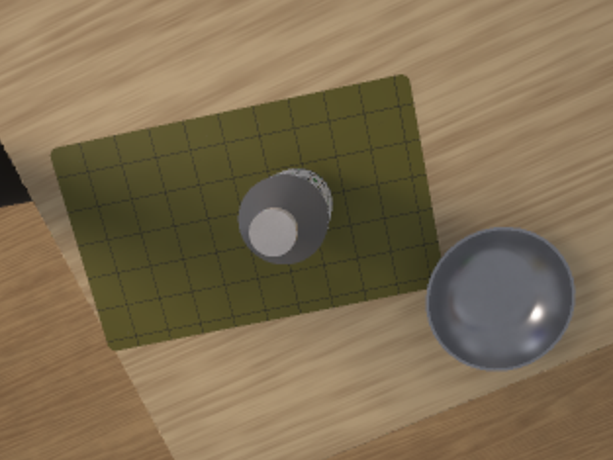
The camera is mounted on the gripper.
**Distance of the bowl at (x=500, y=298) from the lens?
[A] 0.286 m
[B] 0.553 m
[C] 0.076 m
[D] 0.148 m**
B

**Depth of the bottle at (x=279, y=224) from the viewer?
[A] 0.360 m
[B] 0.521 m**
A

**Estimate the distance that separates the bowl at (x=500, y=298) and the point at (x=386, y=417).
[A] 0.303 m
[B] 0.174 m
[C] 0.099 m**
B

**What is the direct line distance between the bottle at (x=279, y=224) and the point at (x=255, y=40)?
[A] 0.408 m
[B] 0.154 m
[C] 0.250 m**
C

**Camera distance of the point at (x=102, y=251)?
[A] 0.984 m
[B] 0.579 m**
B

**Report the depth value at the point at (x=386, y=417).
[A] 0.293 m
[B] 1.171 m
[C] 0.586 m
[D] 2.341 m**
C

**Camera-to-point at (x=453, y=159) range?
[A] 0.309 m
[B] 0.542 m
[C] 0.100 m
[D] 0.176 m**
B

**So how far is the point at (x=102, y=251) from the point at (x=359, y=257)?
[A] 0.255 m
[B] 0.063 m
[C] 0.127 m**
A

